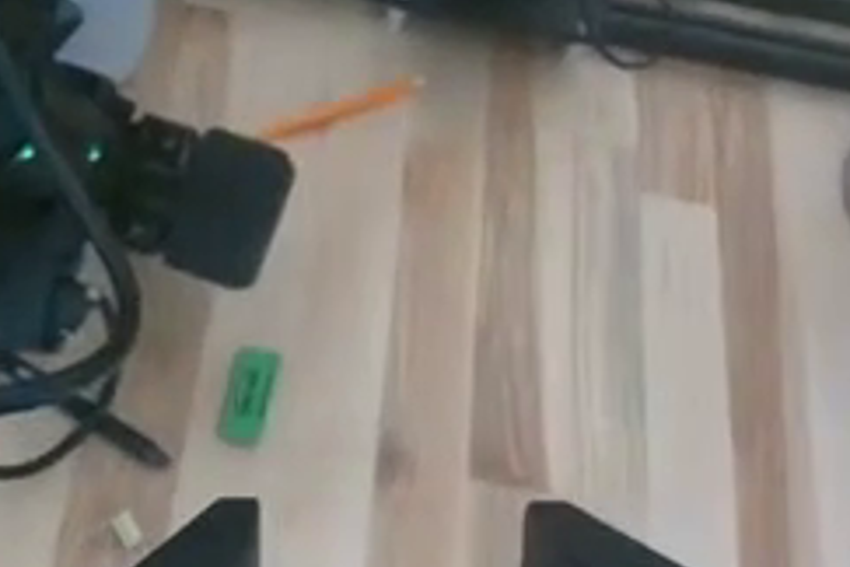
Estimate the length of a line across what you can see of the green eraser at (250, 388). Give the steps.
Actual span: about 4.6 cm
Edge pixels: (237, 442), (260, 350)
Apparent span = sqrt((260 - 237)^2 + (442 - 350)^2) = 95 px
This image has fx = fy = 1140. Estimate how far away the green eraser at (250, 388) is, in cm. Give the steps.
Distance = focal length * actual span / apparent span = 1140 * 4.6 / 95 = 55.2 cm
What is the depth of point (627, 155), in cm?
63.5
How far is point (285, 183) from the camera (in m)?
0.469
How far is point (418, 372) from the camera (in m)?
0.552
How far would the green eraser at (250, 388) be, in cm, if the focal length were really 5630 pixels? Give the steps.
Distance = focal length * actual span / apparent span = 5630 * 4.6 / 95 = 272.6 cm
